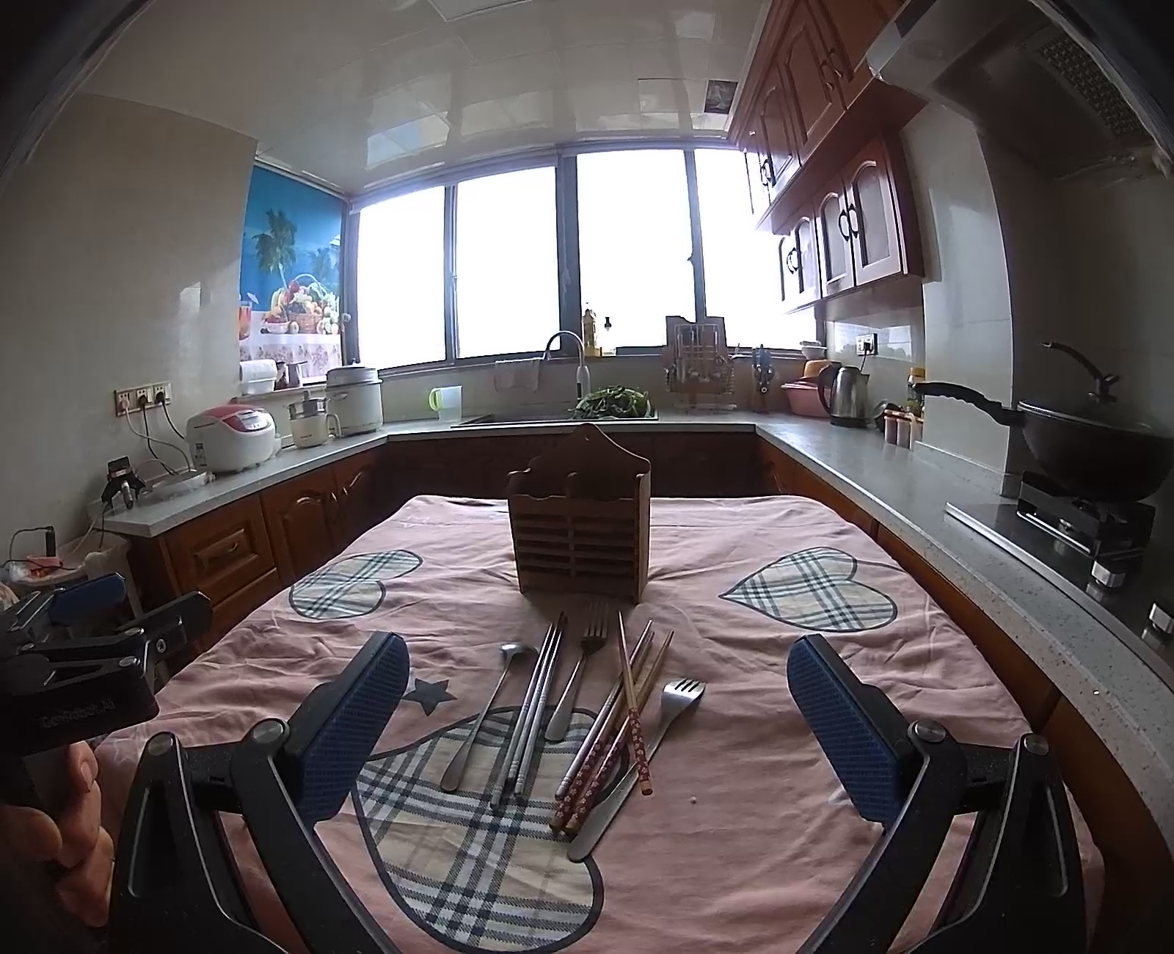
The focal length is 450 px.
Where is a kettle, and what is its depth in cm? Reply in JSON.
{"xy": [841, 385], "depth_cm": 144.2}
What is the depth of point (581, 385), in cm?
195.5
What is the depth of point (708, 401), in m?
1.873
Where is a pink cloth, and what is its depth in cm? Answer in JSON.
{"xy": [748, 839], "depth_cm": 19.4}
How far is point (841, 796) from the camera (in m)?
0.205
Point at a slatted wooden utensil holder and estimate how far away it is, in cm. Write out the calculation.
Pixel: (580, 498)
Opposite edges: (576, 591), (580, 425)
Size in the image = √((580 - 576)² + (591 - 425)²) = 166 px
Physical size ≈ 18.9 cm
Depth = focal length × physical size / size in the image = 450 × 18.9 / 166 = 51.2 cm
